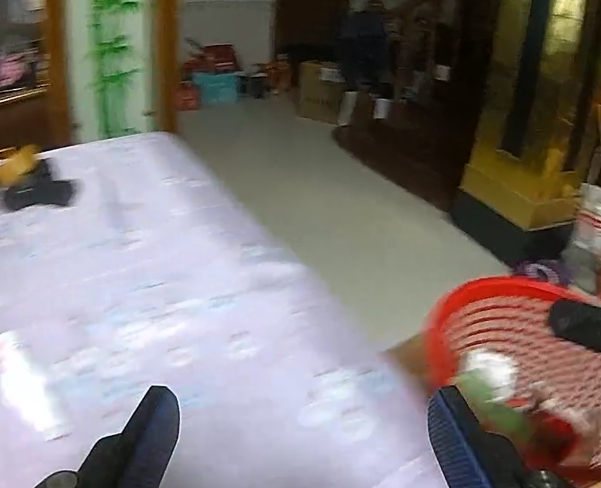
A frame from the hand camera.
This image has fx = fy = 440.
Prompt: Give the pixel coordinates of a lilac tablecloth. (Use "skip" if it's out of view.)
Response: [236, 303]

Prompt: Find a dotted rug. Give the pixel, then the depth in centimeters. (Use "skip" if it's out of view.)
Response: skip

